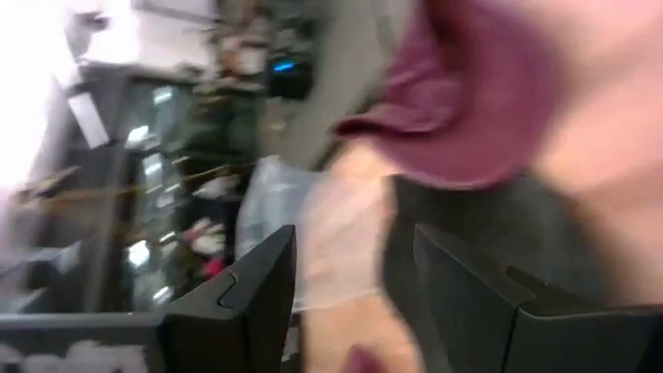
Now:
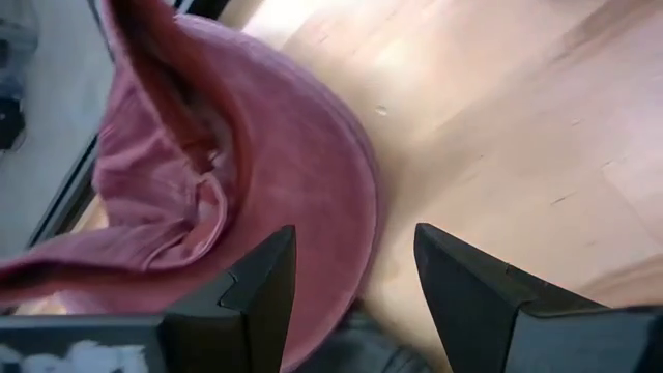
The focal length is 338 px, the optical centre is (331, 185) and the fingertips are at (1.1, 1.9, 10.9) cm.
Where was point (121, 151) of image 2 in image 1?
[397, 75]
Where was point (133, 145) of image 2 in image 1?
[405, 70]
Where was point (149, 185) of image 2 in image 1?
[409, 97]
